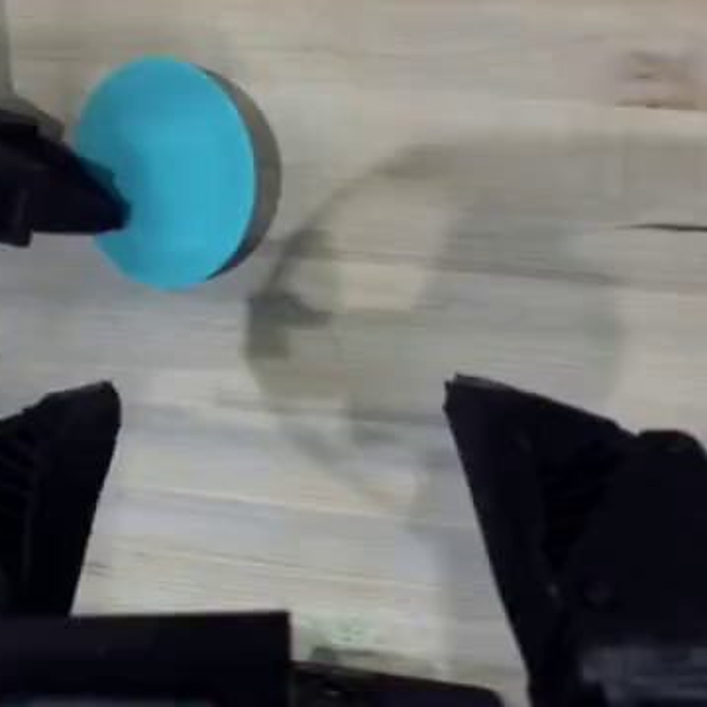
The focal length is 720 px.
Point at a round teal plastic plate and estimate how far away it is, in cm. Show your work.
Pixel: (162, 130)
Edge pixels: (138, 59), (198, 281)
Apparent size = √((198 − 138)² + (281 − 59)²) = 230 px
True size ≈ 12.0 cm
Distance from the camera = focal length × true size / apparent size = 720 × 12.0 / 230 = 37.6 cm
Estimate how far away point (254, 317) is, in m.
0.401
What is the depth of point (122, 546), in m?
0.434
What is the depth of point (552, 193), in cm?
37.4
